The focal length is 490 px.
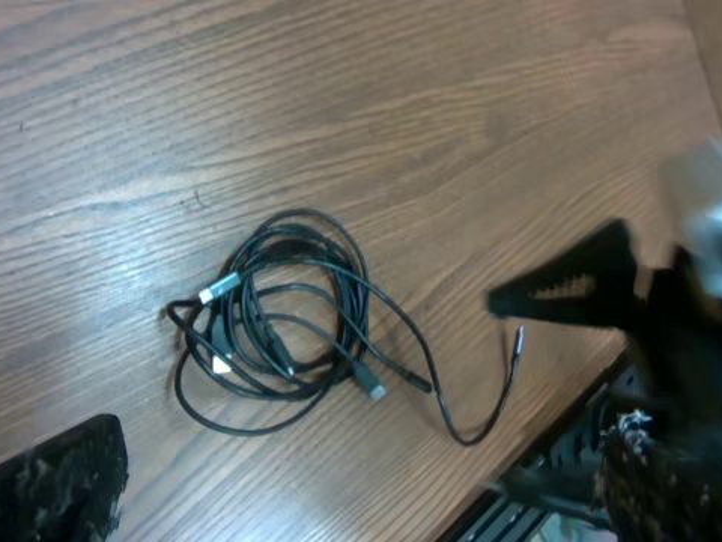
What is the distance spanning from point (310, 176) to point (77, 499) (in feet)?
1.103

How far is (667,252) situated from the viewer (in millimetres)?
671

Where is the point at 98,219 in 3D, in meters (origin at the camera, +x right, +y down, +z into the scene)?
(-0.169, -0.033, 0.317)

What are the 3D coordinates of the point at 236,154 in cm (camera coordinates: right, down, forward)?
(-9.3, -8.7, 36.8)

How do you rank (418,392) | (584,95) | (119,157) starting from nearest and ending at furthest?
(119,157), (418,392), (584,95)

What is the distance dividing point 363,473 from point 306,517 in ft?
0.184

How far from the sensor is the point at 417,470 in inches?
16.69

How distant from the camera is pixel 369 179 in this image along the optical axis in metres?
0.427

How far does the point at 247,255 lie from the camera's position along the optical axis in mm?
362

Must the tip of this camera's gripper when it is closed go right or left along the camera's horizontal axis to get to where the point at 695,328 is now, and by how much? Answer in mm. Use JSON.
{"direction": "right", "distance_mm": 136}

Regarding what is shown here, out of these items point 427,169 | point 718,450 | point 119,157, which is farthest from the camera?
point 427,169

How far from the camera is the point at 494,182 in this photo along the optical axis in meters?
0.507

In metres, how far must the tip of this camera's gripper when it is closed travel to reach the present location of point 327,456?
0.309

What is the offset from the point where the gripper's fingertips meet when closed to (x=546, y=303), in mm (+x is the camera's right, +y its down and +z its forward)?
(100, -16, 167)

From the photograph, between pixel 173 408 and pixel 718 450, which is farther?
pixel 173 408

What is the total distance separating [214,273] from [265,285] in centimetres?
3.9

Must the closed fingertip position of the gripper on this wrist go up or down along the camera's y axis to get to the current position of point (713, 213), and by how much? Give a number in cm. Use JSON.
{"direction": "up", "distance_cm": 5.2}

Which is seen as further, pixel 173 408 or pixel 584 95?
pixel 584 95

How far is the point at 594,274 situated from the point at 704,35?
0.773 m

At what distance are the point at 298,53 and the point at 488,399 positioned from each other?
358 millimetres

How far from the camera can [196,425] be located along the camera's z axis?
13.17 inches

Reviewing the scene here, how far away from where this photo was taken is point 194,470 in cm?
33.1

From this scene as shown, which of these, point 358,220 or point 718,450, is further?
point 358,220

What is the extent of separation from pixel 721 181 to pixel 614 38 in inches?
24.49

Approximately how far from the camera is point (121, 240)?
1.057ft

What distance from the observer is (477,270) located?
0.482 metres

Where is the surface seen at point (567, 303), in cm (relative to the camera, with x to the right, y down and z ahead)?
(11.1, 1.7, 26.0)
